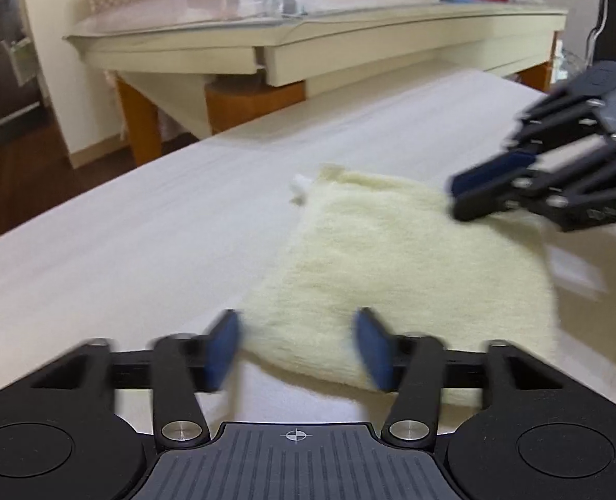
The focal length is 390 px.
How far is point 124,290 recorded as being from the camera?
20.1cm

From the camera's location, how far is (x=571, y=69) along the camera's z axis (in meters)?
0.867

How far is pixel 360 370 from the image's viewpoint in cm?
15.1

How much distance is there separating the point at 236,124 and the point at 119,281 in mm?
231

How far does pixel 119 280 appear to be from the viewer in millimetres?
206

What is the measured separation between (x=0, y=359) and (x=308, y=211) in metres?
0.204

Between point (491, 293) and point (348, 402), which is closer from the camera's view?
point (348, 402)

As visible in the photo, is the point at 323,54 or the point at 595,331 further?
the point at 323,54

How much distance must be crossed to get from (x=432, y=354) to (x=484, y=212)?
0.133 meters

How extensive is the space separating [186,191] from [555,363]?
0.256 m

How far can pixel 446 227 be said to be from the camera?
20.9cm

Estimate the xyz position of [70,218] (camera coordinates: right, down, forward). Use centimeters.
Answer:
(-17.9, -2.1, 25.3)

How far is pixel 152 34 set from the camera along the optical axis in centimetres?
33.1

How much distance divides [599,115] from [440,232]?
11.8 centimetres

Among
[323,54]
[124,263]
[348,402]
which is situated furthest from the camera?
[323,54]

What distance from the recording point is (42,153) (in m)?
1.765

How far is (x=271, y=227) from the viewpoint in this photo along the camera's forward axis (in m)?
0.235

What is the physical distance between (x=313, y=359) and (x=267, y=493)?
11.2 centimetres

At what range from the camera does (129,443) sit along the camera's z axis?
53 millimetres

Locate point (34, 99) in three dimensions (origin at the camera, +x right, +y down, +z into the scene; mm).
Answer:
(-2070, -1109, 2230)

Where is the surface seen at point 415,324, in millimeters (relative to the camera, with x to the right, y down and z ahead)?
(48, 34, 167)

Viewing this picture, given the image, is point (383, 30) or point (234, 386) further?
point (383, 30)

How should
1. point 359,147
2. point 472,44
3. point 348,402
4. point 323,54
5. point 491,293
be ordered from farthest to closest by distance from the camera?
point 472,44, point 323,54, point 359,147, point 491,293, point 348,402
